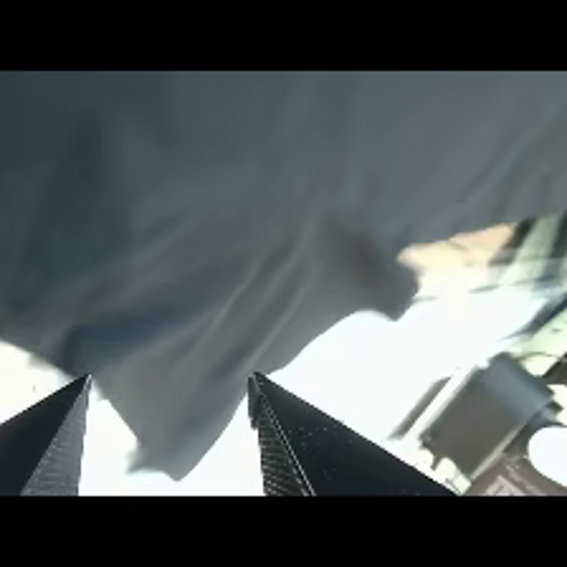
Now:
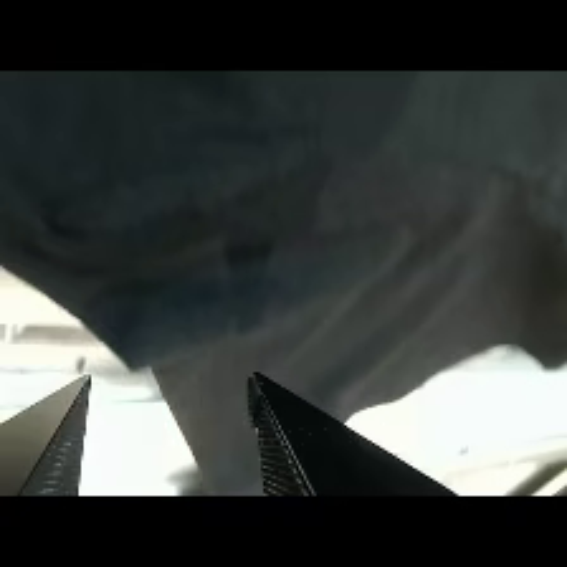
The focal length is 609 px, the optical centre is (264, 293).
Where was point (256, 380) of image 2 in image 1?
on the gripper
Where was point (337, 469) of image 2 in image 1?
on the gripper
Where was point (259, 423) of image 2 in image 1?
on the gripper
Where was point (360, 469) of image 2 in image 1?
on the gripper
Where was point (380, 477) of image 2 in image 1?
on the gripper
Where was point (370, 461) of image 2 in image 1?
on the gripper
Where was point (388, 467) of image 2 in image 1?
on the gripper
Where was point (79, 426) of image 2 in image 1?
on the gripper
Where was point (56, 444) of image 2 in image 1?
on the gripper
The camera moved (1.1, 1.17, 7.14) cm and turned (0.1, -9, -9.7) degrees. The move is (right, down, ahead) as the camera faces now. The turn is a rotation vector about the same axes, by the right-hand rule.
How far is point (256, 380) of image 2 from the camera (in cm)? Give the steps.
Match in image 1: it moves with the camera, so can't triangulate
Estimated depth ≈ 15.8 cm
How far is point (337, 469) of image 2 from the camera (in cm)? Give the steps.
Match in image 1: it moves with the camera, so can't triangulate
Estimated depth ≈ 10.8 cm
